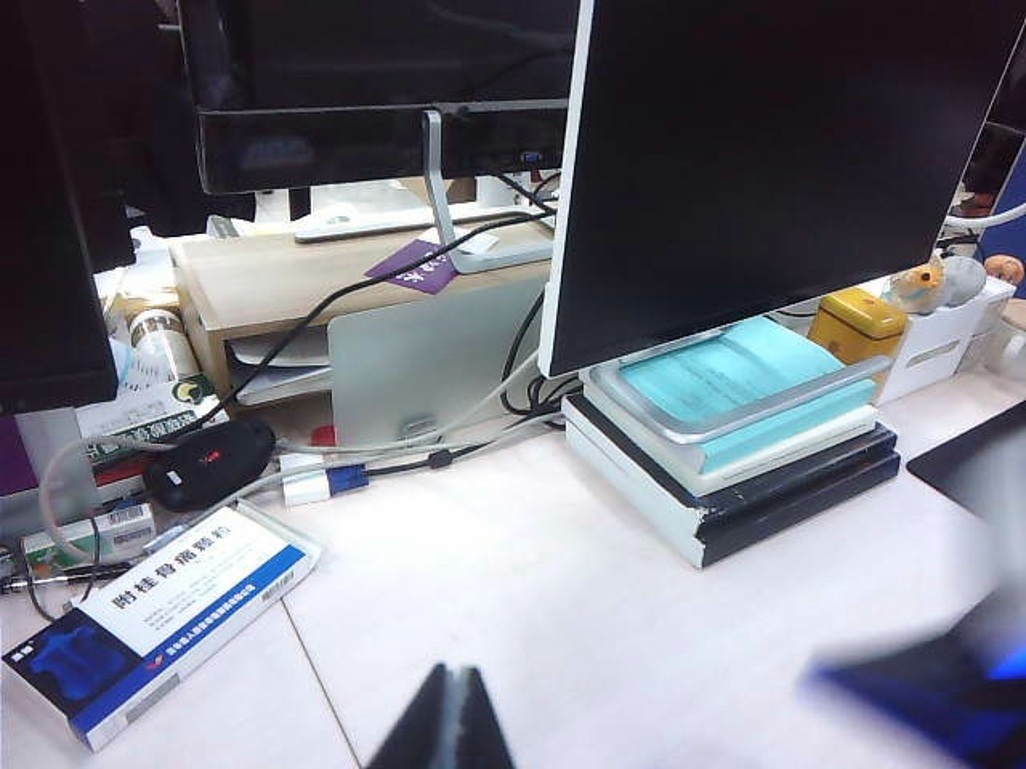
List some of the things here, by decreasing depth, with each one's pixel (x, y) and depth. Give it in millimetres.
small plush toy: [964, 276], 876 mm
small plush toy: [920, 289], 843 mm
yellow tin box: [855, 324], 820 mm
turquoise notepad: [757, 359], 771 mm
wooden desk shelf: [230, 289], 722 mm
black computer monitor: [292, 93], 703 mm
thick book: [274, 383], 702 mm
thick book: [706, 529], 644 mm
black pen: [8, 585], 560 mm
black computer monitor: [725, 164], 540 mm
thick book: [105, 664], 498 mm
black computer monitor: [60, 217], 346 mm

